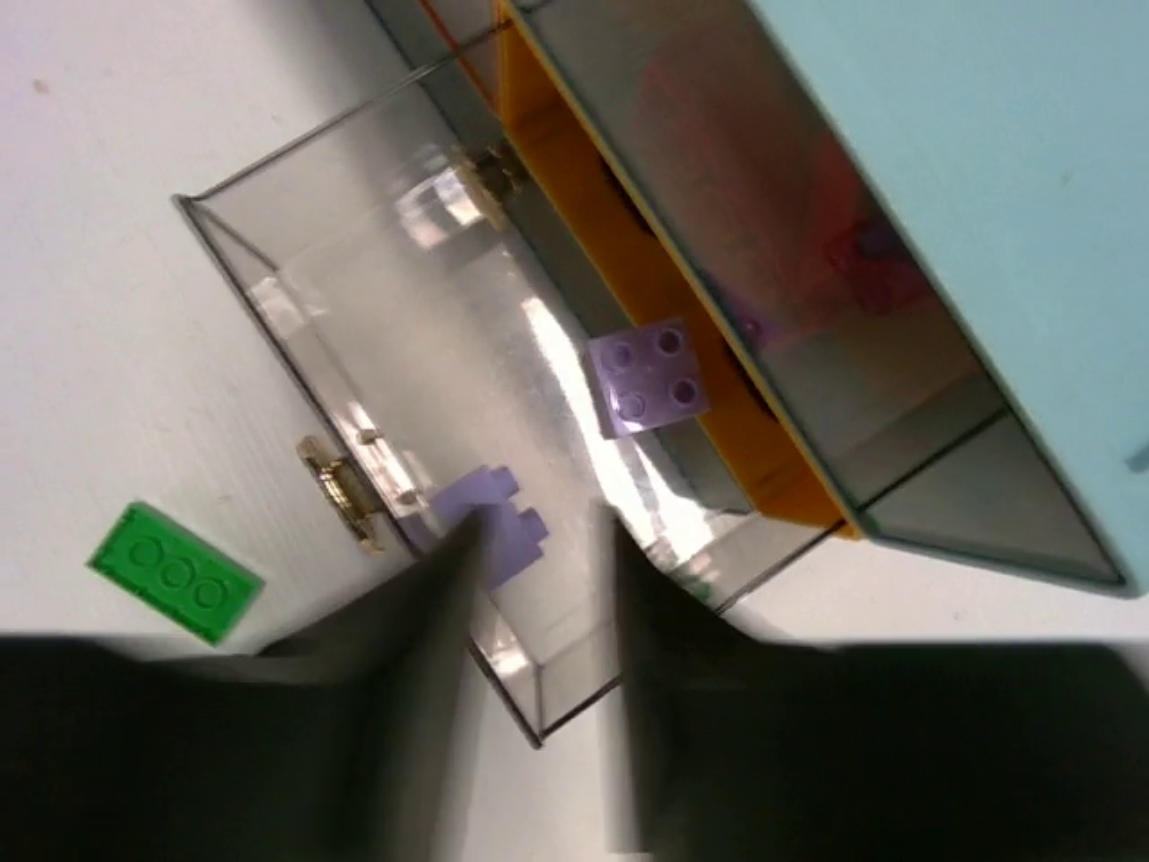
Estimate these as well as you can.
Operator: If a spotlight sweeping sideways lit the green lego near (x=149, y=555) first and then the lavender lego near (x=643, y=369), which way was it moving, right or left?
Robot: Right.
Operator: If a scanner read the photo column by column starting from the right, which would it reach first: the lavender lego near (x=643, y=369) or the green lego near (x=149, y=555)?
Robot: The lavender lego.
